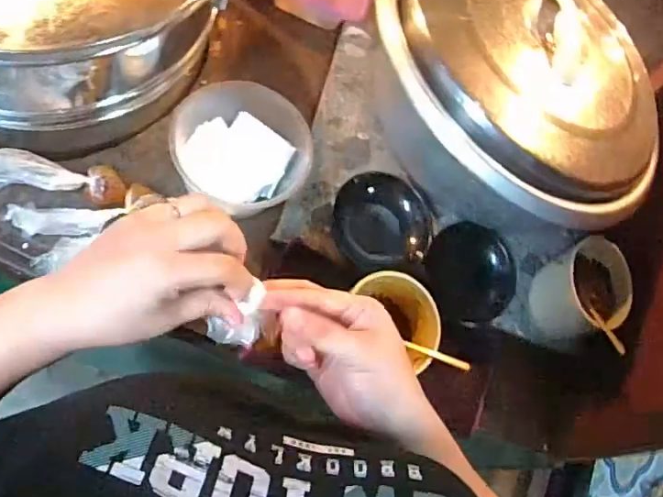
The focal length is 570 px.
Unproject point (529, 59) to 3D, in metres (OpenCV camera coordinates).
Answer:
(0.224, -0.191, 0.562)

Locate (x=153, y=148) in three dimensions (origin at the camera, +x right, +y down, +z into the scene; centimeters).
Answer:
(-20.7, -11.7, 62.8)

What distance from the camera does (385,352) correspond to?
1.211 feet

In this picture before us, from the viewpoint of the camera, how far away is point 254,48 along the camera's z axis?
0.706 meters

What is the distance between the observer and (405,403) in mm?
371

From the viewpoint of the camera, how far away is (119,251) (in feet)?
1.008

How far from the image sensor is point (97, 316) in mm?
294

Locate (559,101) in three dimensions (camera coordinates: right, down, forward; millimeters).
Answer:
(251, -144, 556)

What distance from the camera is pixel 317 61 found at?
729mm

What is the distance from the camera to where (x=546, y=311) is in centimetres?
68.9

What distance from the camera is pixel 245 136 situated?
47.59 inches

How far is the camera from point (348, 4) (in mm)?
744
